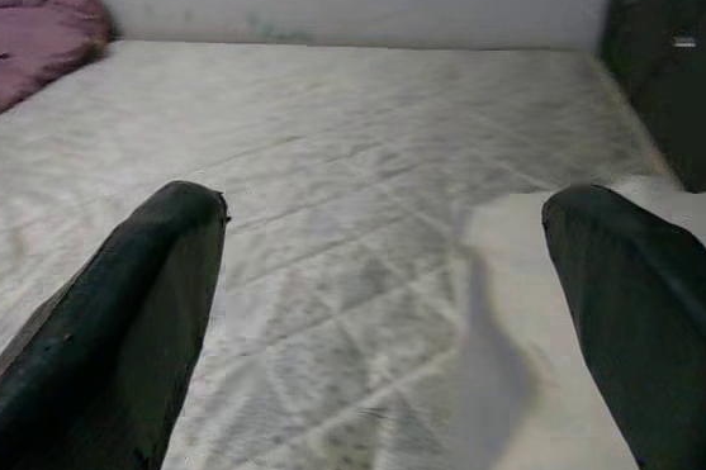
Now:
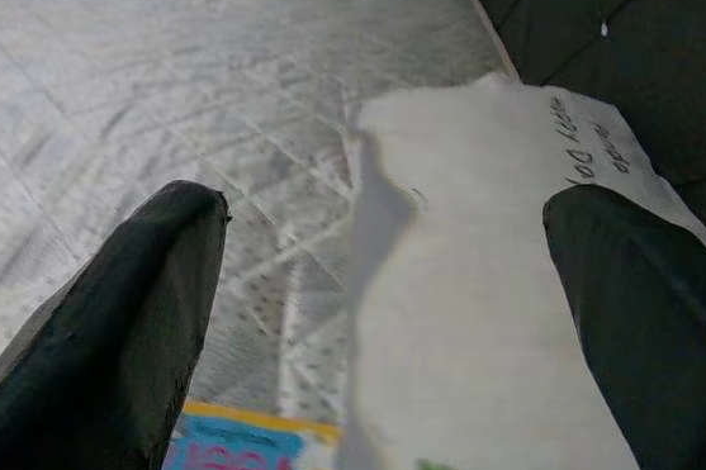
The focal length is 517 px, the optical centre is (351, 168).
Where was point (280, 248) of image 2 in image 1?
[370, 388]
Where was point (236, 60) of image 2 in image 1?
[335, 149]
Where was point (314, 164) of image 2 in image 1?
[415, 275]
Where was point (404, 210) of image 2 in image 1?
[524, 383]
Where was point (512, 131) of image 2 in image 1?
hidden
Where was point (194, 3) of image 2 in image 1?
[298, 88]
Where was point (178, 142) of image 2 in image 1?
[268, 246]
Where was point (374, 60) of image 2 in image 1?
[485, 146]
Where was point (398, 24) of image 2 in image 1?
[513, 103]
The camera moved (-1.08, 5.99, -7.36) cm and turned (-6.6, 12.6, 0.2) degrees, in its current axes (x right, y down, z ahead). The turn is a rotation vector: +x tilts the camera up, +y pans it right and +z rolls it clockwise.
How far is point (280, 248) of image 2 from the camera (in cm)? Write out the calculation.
In image 1: (370, 388)
Lens distortion: small
Without the rotation = (370, 388) rotated by (6.6, -12.6, -0.2) degrees = (257, 323)
Parallax in y = 323 - 248 = 75 px
Pixels from centre = 323 - 168 = 155 px
Depth = (focal length · move down - pixels from centre · move ahead) / parallax = (517 · 5.99 - 155 · (-7.36)) / 75 = (3096.83 - (-1140.8)) / 75 = 4237.63 / 75 = 56.5 cm
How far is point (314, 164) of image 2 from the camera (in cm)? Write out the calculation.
In image 1: (415, 275)
Lens distortion: small
Without the rotation = (415, 275) rotated by (6.6, -12.6, -0.2) degrees = (301, 214)
Parallax in y = 214 - 164 = 50 px
Pixels from centre = 214 - 168 = 46 px
Depth = (focal length · move down - pixels from centre · move ahead) / parallax = (517 · 5.99 - 46 · (-7.36)) / 50 = (3096.83 - (-338.56)) / 50 = 3435.39 / 50 = 68.7 cm
